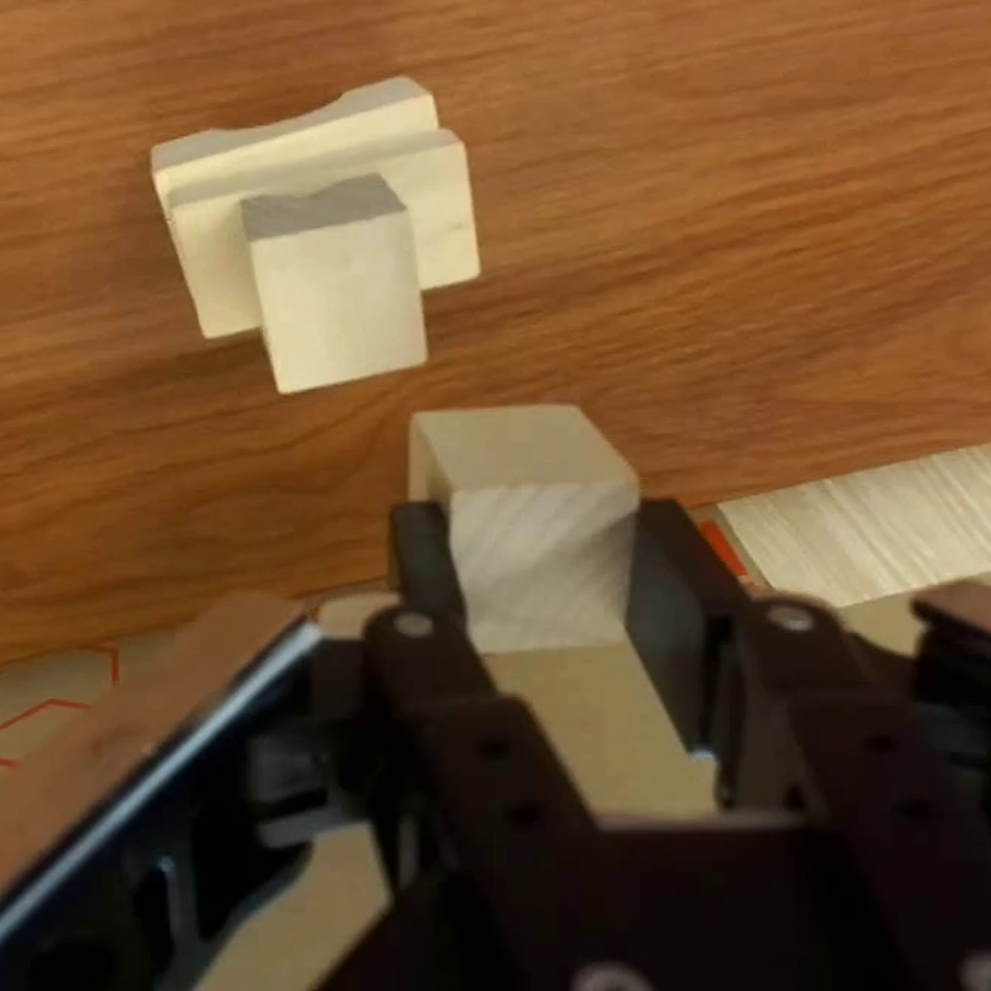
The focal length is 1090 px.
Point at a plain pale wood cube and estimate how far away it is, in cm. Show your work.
Position in the image: (521, 470)
Opposite edges: (449, 532), (634, 521)
Size in the image = √((634 − 449)² + (532 − 521)²) = 185 px
Real size ≈ 2.8 cm
Distance from the camera = focal length × real size / size in the image = 1090 × 2.8 / 185 = 16.5 cm
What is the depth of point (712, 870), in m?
0.091
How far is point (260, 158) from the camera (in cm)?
22.6
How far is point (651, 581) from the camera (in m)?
0.156
